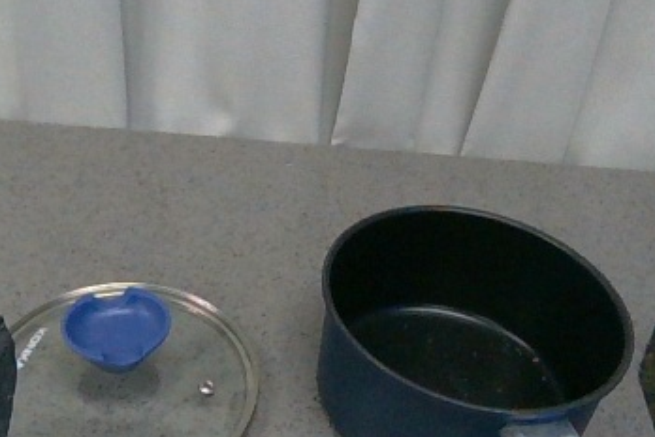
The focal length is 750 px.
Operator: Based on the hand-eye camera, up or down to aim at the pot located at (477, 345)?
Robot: down
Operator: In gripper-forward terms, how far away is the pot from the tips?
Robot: ~308 mm
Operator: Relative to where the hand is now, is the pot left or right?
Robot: right
